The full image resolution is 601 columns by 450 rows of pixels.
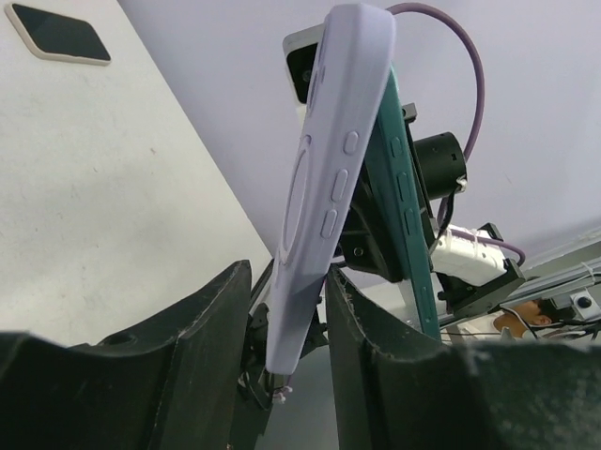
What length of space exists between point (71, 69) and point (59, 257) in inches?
12.25

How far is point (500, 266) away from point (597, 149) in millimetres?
505

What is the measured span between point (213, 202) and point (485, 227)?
1.628 ft

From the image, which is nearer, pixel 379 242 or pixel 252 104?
pixel 379 242

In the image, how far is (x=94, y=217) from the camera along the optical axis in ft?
1.554

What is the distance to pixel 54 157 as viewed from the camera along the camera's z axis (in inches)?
18.05

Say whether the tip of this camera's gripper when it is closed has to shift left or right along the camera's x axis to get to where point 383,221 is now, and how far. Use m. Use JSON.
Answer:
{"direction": "right", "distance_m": 0.047}

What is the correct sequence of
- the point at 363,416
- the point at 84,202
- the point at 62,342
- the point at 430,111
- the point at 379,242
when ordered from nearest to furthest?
the point at 363,416, the point at 379,242, the point at 62,342, the point at 84,202, the point at 430,111

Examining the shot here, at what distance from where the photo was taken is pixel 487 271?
475mm

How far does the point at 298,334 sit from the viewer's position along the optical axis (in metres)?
0.154

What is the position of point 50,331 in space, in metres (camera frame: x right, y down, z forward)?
(-0.251, 0.103, 0.369)

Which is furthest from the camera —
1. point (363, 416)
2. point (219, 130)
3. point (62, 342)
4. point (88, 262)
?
point (219, 130)

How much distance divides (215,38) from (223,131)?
191 mm

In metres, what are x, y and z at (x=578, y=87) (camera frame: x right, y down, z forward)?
(0.551, -0.278, 0.717)

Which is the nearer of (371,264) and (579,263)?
(371,264)

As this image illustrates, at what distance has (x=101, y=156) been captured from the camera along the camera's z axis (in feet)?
1.738

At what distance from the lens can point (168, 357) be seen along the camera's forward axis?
62 mm

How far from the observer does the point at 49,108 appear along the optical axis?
0.481m

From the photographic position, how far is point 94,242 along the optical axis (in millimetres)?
458

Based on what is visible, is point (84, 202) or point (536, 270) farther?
point (536, 270)

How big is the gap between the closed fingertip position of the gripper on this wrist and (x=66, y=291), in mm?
357

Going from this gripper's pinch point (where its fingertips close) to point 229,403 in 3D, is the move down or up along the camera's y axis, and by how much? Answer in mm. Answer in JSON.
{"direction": "down", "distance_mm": 36}

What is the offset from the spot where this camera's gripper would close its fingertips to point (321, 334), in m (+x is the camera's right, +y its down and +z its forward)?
(0.041, 0.146, 0.423)

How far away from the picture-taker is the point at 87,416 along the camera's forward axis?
0.146 ft

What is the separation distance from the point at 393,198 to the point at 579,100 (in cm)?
83.1

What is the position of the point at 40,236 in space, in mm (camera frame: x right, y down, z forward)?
(-283, 8, 401)
